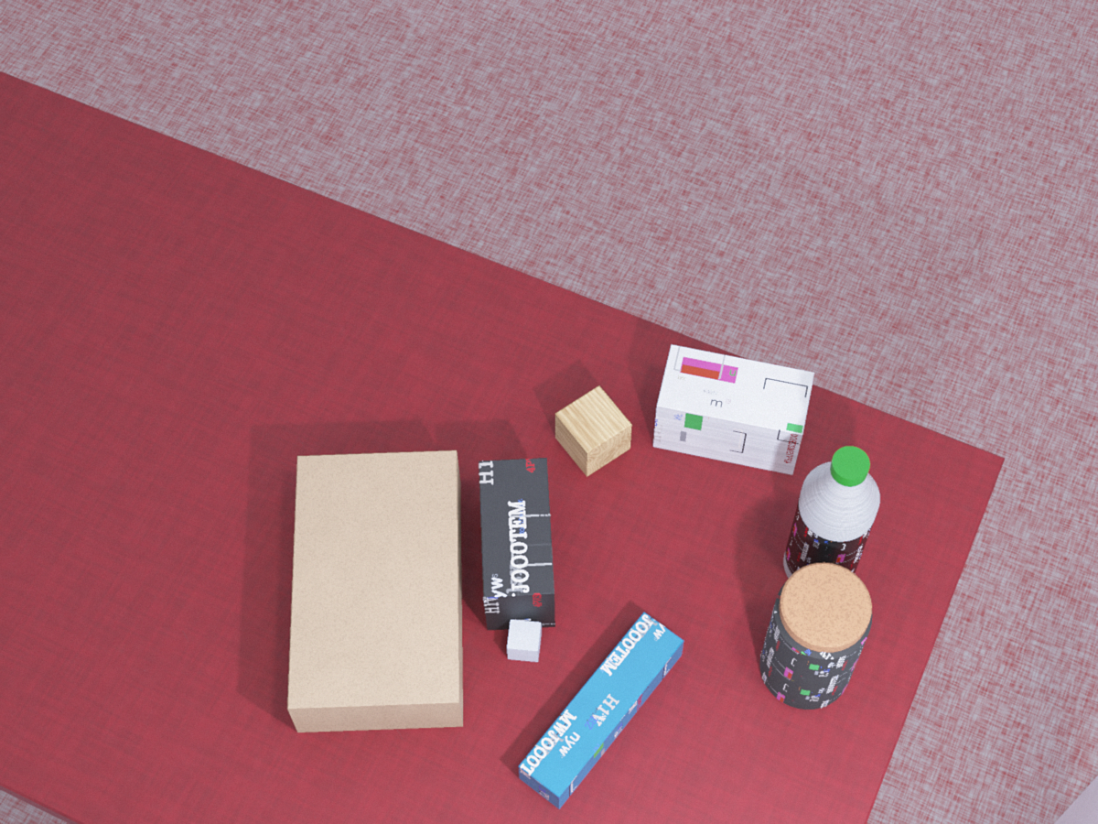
The camera sees the bottle at column 834, row 513 at a depth of 4.6 feet.
The bottle at column 834, row 513 and the box at column 600, row 710 are 0.8 feet apart.
The range from the camera to the surface at column 308, row 720 is 4.8 feet.
A string stretched from the surface at column 354, row 715 to the jar at column 815, row 635 would measure 1.3 feet.
